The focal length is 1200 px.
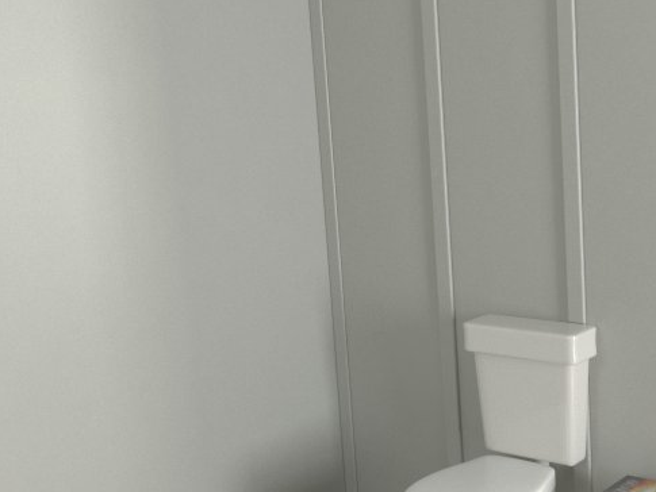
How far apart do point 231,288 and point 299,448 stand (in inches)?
21.7

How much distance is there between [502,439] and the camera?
120 inches

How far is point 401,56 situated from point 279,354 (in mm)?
887

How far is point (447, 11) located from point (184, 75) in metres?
0.68

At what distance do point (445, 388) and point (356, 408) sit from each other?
35cm

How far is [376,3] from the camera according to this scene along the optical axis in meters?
3.19

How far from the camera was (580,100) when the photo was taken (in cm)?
284

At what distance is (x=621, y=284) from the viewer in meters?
2.86

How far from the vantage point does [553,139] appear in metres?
2.91

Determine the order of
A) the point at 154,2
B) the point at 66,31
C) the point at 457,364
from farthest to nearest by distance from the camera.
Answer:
1. the point at 457,364
2. the point at 154,2
3. the point at 66,31

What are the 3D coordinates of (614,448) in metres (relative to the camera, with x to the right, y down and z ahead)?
(0.72, 0.51, 2.95)

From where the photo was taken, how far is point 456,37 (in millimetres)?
3043

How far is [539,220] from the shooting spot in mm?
2978

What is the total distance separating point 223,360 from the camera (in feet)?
10.4

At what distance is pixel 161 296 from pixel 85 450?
0.42 meters

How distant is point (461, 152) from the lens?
10.2 feet

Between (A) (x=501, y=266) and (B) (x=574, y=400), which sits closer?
(B) (x=574, y=400)

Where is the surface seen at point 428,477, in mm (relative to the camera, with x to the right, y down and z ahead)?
(248, 574, 2946)

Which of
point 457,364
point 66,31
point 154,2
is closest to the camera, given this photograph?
point 66,31

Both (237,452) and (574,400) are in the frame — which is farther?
(237,452)

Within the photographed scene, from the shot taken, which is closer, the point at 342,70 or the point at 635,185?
the point at 635,185

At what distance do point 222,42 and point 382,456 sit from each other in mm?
1270

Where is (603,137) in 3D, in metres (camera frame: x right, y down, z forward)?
(0.66, -0.26, 2.82)
